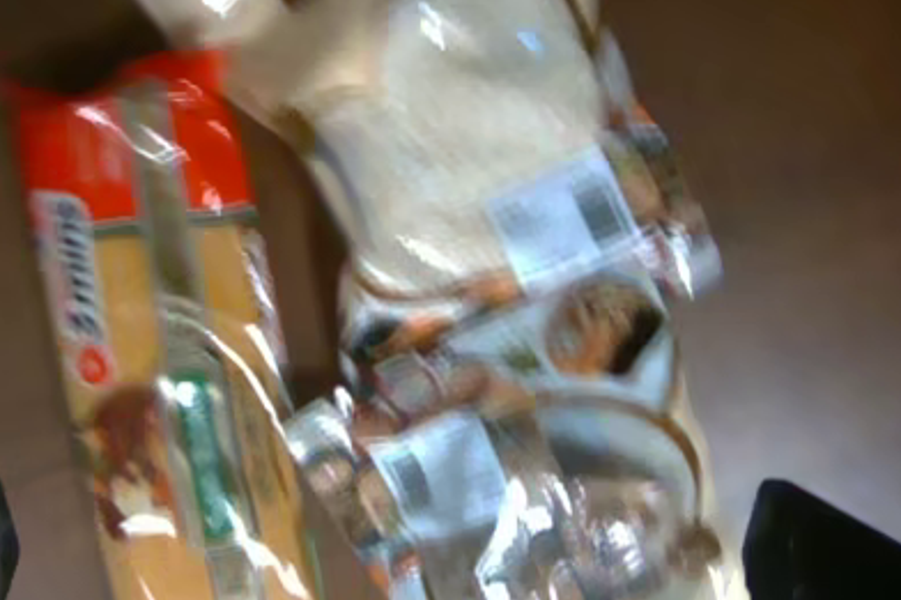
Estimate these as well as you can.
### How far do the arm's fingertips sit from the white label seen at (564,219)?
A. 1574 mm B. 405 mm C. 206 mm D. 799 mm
C. 206 mm

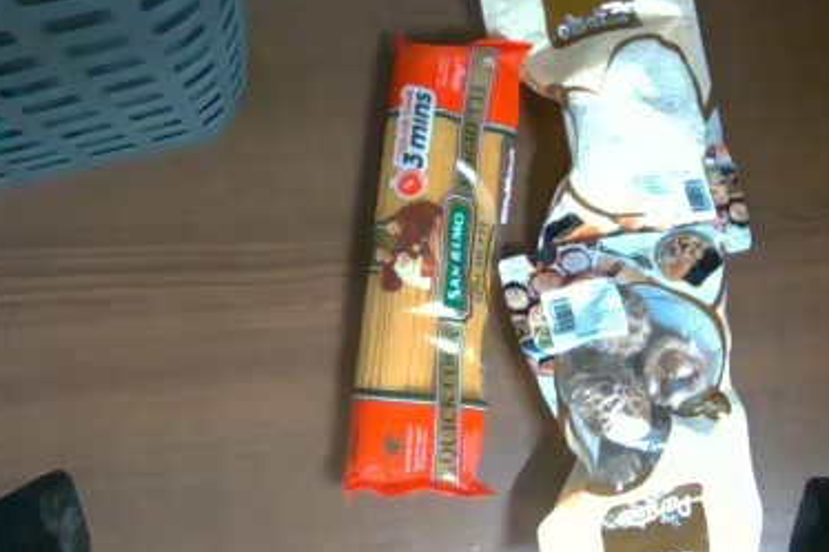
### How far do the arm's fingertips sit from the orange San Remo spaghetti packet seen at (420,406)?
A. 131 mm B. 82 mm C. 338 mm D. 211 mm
C. 338 mm

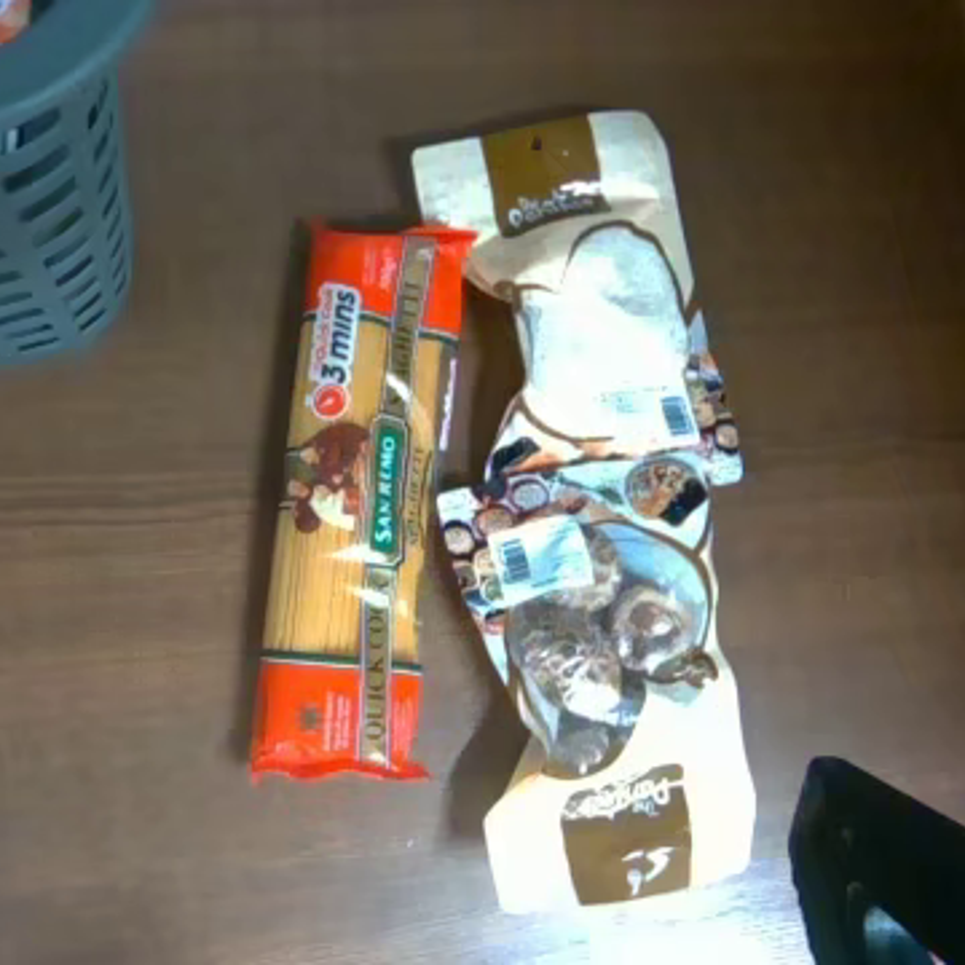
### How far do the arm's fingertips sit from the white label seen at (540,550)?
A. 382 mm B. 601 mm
A. 382 mm

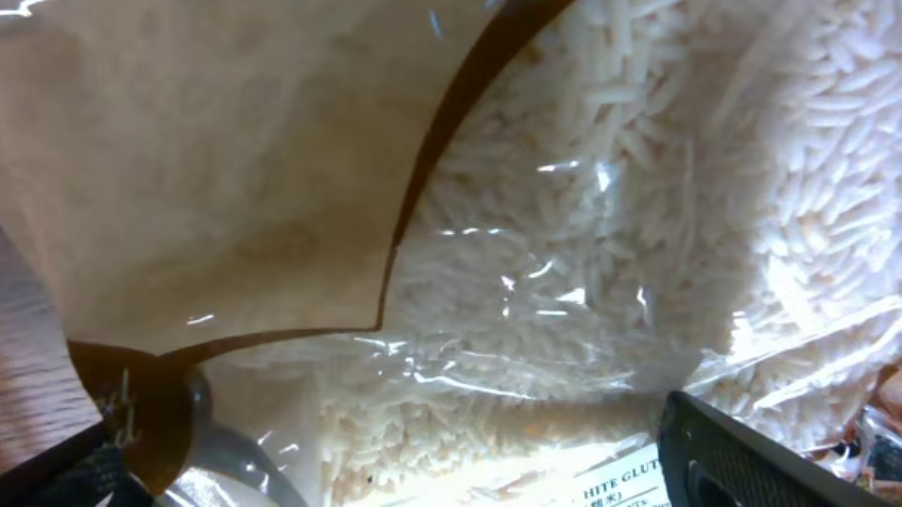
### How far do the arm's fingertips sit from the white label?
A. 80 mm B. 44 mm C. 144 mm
B. 44 mm

